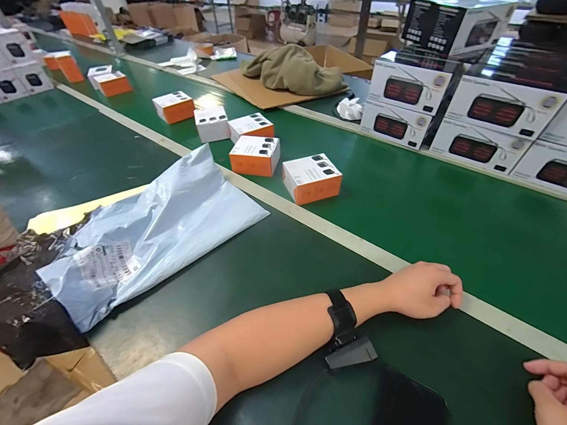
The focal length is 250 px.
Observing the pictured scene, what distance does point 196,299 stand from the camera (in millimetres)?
421

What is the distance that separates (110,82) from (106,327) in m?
1.05

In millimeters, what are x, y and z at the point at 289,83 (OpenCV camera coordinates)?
(22, -483, 938)

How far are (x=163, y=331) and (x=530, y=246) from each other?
0.90 metres

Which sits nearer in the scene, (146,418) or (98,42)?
(146,418)

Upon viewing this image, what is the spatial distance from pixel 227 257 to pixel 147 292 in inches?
5.74

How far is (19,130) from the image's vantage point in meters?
0.89

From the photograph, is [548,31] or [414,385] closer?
[414,385]

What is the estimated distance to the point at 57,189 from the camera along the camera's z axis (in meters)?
0.64

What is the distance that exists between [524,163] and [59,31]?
288.4 cm

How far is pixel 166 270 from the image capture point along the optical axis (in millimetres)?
447

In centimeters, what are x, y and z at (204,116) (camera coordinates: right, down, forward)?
(-23.9, -29.4, 76.1)

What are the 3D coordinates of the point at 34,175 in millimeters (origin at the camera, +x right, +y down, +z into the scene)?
(-680, -101, 683)

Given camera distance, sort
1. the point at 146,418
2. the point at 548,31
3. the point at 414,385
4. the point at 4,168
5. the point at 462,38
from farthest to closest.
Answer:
the point at 548,31, the point at 4,168, the point at 462,38, the point at 414,385, the point at 146,418

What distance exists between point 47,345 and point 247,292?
29.0cm

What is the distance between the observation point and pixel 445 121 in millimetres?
641

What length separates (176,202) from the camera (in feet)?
1.73

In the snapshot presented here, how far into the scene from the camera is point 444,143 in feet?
2.20

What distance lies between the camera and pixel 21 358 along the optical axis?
337mm

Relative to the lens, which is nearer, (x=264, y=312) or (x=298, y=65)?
(x=264, y=312)

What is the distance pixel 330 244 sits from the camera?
19.89 inches

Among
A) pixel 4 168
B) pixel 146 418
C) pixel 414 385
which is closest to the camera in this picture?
pixel 146 418

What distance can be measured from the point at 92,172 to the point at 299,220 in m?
0.61
